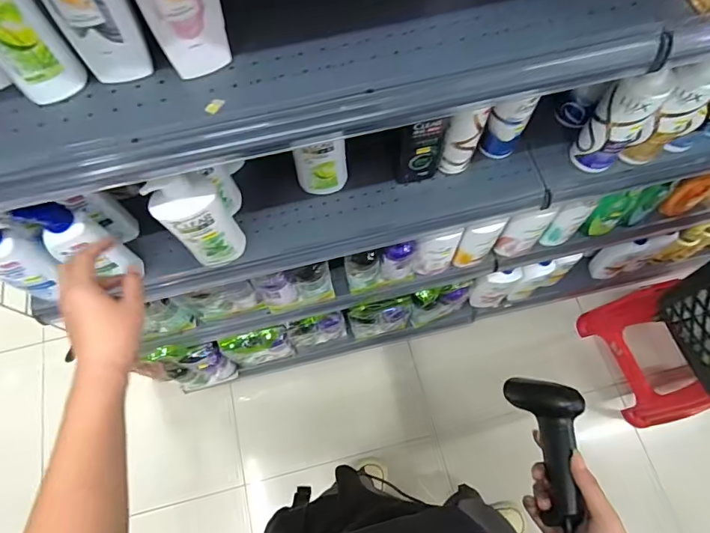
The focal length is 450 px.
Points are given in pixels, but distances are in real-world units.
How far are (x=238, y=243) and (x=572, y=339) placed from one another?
119.2 centimetres

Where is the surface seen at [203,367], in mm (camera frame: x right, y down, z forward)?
(-391, 260, 1158)

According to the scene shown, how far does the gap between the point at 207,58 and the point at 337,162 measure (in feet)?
0.976

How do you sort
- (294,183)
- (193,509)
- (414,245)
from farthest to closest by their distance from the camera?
(193,509) > (414,245) > (294,183)

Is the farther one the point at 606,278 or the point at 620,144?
the point at 606,278

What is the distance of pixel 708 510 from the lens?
1.273 metres

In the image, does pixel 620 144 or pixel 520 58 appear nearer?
pixel 520 58

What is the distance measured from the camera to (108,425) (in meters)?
0.416

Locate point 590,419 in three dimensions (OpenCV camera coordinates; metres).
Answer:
(0.760, 0.494, 1.450)

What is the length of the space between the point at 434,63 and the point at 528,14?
116 millimetres

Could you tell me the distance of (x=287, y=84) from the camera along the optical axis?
47.6 cm

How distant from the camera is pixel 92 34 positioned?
419 mm

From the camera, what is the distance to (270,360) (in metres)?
1.274

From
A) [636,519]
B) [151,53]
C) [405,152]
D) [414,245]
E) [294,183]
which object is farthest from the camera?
[636,519]

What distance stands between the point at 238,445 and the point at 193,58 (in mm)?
1245

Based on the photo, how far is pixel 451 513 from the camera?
425mm

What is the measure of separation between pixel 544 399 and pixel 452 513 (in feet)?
0.549

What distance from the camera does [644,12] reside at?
0.487m

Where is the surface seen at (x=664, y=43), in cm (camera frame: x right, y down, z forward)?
(32.8, -23.6, 47.5)

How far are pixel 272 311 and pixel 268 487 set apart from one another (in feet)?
2.043

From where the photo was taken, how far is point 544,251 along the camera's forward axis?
1.121 meters

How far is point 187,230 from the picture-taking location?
2.029 ft

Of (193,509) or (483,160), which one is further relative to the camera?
(193,509)
